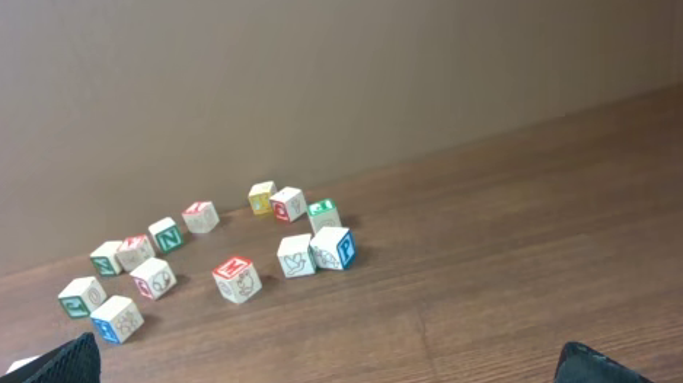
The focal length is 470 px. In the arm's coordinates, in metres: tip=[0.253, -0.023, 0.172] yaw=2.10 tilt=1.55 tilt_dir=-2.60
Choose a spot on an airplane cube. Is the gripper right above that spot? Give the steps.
Airplane cube: pixel (117, 318)
Spot straight below the gripper: below the image
Error right in the image ≈ -0.247 m
Error up in the image ≈ 0.267 m
Image right, in the arm's axes = (cos(yaw), sin(yaw)) = (cos(2.10), sin(2.10)) = (-0.505, 0.863)
Image up, in the arm's axes = (-sin(yaw), cos(yaw)) = (-0.863, -0.505)
Move = error right × image right + error up × image up = -0.247 × (-0.505, 0.863) + 0.267 × (-0.863, -0.505) = (-0.106, -0.348) m
Goal = tip + move = (0.253, -0.023) + (-0.106, -0.348) = (0.147, -0.371) m
Distance to move = √((-0.106)² + (-0.348)²) = 0.364 m
Lined up (within 0.02 m)? 0.364 ≥ 0.02, so no
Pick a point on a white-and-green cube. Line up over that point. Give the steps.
White-and-green cube: pixel (324, 211)
Spot straight below the gripper: below the image
Error right in the image ≈ -0.050 m
Error up in the image ≈ 0.371 m
Image right, in the arm's axes = (cos(yaw), sin(yaw)) = (cos(2.10), sin(2.10)) = (-0.505, 0.863)
Image up, in the arm's axes = (-sin(yaw), cos(yaw)) = (-0.863, -0.505)
Move = error right × image right + error up × image up = -0.050 × (-0.505, 0.863) + 0.371 × (-0.863, -0.505) = (-0.295, -0.231) m
Goal = tip + move = (0.253, -0.023) + (-0.295, -0.231) = (-0.042, -0.254) m
Distance to move = √((-0.295)² + (-0.231)²) = 0.375 m
Lined up to begin with (within 0.02 m)? 0.375 ≥ 0.02, so no
